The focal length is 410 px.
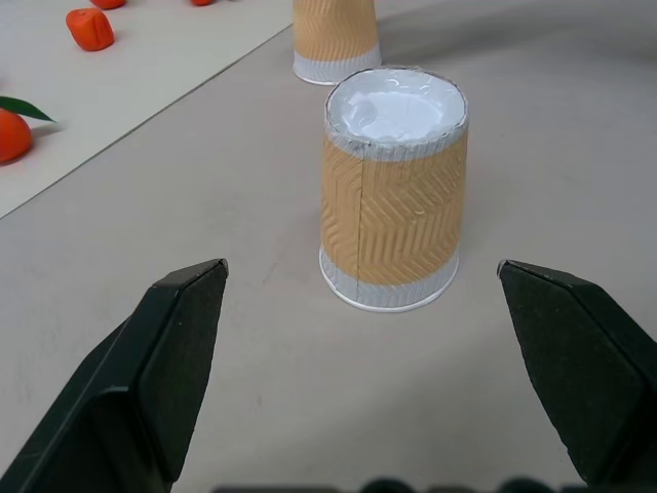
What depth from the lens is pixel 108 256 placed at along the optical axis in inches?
8.73

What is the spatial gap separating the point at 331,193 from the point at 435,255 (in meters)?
0.050

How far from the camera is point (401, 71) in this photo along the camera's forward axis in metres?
0.159

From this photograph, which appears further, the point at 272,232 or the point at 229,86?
the point at 229,86

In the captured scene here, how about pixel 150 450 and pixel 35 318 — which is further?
pixel 35 318

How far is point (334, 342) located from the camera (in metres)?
0.177

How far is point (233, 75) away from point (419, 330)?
0.278 m

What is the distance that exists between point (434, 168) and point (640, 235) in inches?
5.22

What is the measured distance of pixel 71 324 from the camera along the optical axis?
195 mm

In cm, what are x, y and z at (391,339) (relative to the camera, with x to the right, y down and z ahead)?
(2.7, 4.0, 17.6)

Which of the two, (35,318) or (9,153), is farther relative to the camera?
(9,153)

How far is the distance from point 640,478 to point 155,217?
238mm

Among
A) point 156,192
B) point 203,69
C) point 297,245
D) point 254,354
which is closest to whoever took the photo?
point 254,354

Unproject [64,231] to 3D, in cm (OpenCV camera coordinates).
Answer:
(-15.7, -0.9, 23.8)

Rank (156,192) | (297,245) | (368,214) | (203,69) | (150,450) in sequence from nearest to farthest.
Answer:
1. (150,450)
2. (368,214)
3. (297,245)
4. (156,192)
5. (203,69)

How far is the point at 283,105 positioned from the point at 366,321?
7.70 inches

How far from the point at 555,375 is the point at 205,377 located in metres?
0.071

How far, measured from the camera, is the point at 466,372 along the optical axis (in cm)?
16.1

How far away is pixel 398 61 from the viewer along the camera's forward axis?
0.338m

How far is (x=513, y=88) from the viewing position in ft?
0.965

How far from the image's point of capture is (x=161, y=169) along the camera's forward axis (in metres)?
0.269

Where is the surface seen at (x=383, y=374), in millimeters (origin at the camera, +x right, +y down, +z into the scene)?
(22, 52, 165)

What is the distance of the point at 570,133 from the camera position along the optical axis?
10.09 inches
